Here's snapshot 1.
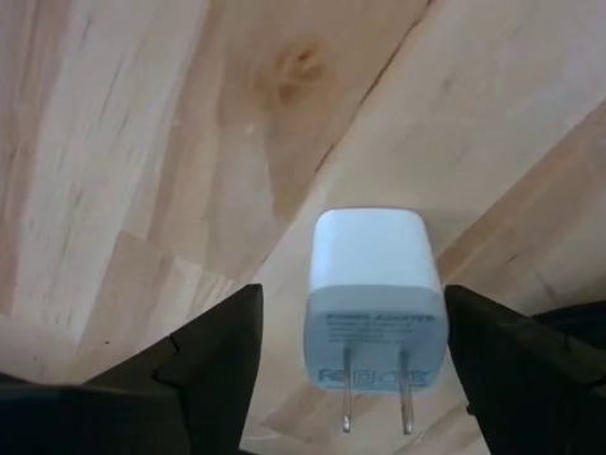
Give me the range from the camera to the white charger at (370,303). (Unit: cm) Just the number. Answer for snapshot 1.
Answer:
8.7
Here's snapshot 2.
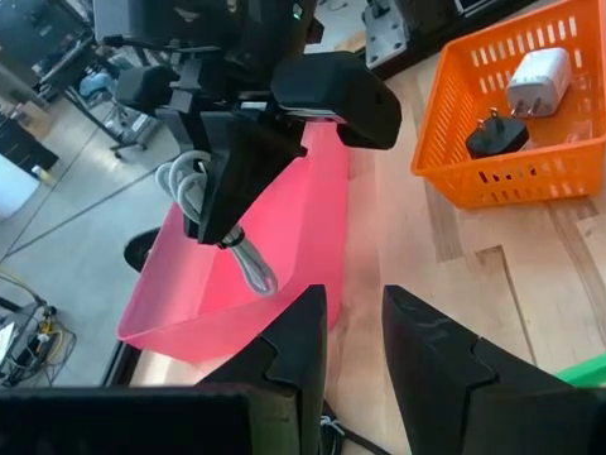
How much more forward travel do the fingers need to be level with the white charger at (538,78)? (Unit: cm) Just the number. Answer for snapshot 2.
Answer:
20.8
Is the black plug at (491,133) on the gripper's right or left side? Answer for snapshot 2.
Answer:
right
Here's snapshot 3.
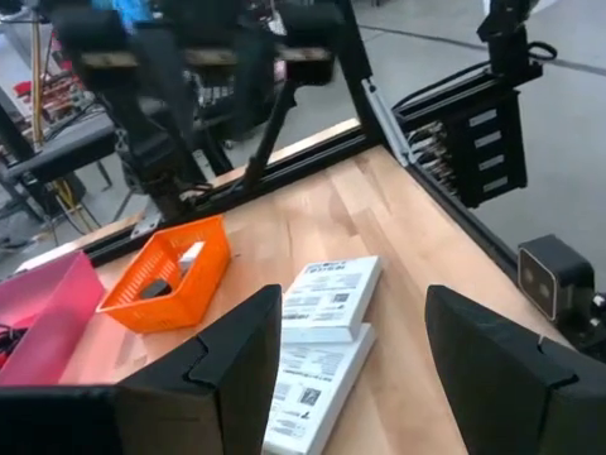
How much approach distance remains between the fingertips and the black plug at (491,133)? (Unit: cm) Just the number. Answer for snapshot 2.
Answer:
18.1
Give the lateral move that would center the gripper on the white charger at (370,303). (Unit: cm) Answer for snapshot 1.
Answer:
right: 0.1
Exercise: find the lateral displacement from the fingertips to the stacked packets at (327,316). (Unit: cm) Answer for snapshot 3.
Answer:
left: 0.3
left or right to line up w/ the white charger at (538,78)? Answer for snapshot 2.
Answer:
right
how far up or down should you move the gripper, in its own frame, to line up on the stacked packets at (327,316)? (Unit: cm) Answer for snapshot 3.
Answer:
down: 12.6
